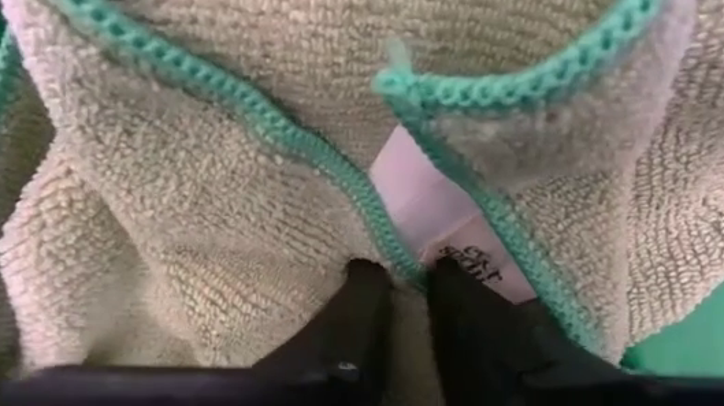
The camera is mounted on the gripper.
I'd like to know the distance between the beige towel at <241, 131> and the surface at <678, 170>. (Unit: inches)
3.2
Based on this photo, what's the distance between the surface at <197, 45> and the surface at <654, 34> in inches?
2.7
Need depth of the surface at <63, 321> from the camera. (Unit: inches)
3.3
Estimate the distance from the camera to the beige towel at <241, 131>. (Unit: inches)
3.0
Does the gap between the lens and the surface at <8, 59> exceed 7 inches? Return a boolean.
false
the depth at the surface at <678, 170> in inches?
3.3
